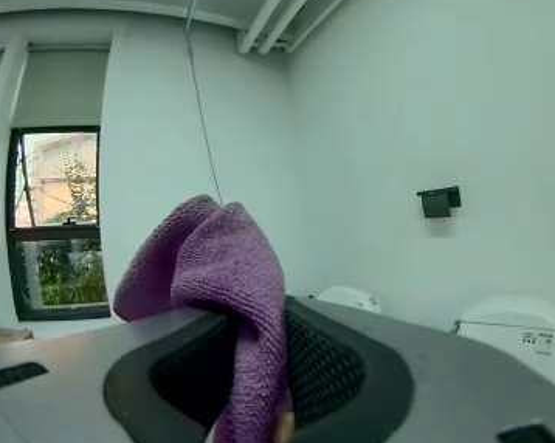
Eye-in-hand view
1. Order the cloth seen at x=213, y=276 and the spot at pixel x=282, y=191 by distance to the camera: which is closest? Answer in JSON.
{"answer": "cloth seen at x=213, y=276"}
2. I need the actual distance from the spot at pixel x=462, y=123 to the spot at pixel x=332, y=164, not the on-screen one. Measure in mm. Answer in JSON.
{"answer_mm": 939}
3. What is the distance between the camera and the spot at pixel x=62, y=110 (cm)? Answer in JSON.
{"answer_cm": 121.5}
